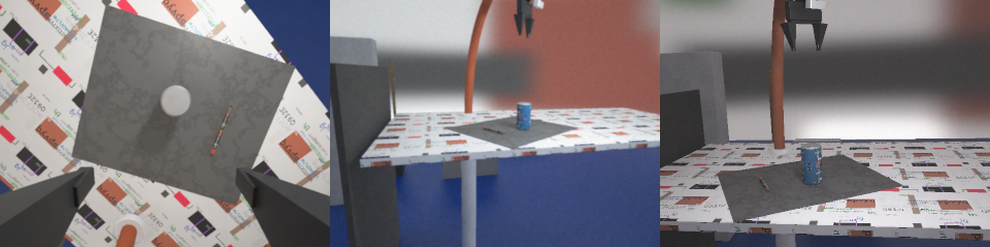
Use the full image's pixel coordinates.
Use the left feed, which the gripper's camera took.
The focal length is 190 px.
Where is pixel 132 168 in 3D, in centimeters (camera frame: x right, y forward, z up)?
(-9.5, 56.9, -13.2)

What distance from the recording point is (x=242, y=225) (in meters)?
0.598

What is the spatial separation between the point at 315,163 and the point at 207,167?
0.304 meters

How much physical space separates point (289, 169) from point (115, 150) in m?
0.498

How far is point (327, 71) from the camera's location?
1.331m

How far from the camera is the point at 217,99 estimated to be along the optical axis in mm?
523

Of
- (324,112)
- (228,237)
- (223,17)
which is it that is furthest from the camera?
(228,237)

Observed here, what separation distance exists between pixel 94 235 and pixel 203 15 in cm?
71.3

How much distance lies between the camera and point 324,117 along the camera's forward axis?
527mm

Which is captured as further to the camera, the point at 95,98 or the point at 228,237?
the point at 228,237

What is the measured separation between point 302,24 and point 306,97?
3.579 feet

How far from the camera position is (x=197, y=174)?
0.567 metres

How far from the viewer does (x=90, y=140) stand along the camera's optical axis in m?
0.554

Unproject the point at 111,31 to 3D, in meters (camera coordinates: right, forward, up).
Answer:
(-0.138, 0.495, 0.236)

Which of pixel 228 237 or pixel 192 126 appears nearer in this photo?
pixel 192 126

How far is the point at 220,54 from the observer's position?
50.0 centimetres

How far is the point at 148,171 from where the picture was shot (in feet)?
1.867
